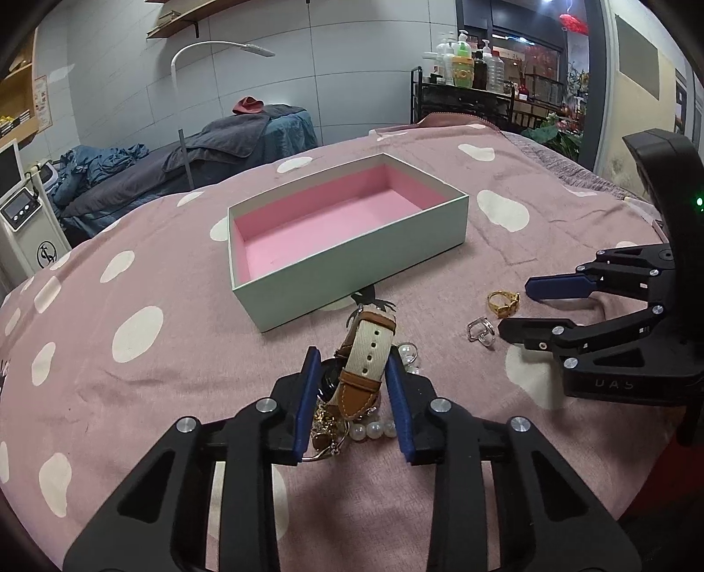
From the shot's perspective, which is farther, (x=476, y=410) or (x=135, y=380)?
(x=135, y=380)

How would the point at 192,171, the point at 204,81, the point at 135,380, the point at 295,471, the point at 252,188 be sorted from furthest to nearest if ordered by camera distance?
1. the point at 204,81
2. the point at 192,171
3. the point at 252,188
4. the point at 135,380
5. the point at 295,471

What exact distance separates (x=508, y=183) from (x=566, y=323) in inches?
10.39

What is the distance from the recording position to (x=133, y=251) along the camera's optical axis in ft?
1.018

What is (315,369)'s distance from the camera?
10.4cm

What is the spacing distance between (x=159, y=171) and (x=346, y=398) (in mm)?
1085

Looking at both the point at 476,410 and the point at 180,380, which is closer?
the point at 476,410

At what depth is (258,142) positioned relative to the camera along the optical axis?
0.771 metres

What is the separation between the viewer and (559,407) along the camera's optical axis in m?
0.110

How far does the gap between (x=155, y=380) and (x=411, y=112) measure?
1.443 meters

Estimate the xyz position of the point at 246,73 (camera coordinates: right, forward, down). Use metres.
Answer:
(-0.576, 1.067, -1.157)

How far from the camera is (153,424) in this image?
0.131 m

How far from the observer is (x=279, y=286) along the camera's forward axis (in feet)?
0.593

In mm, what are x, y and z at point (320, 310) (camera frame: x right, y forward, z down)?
(-24, 208, 20)

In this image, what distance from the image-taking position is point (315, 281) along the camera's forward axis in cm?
19.1

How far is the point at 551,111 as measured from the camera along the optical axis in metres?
2.837

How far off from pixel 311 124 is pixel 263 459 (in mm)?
1263

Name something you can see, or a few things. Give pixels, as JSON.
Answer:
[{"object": "gold ring", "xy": [504, 303]}, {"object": "pearl bracelet", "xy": [374, 429]}, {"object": "silver ring", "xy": [482, 331]}, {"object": "gold chain", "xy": [325, 422]}]
